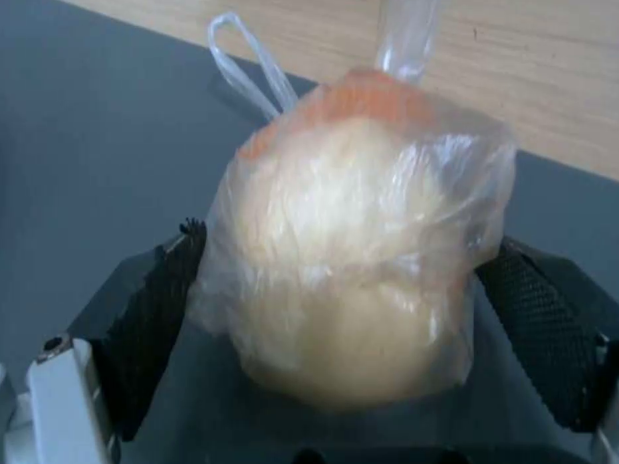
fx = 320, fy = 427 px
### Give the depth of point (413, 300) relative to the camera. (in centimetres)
Around 9.2 cm.

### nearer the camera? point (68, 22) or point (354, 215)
Point (354, 215).

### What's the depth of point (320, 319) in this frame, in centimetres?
Around 9.2 cm.

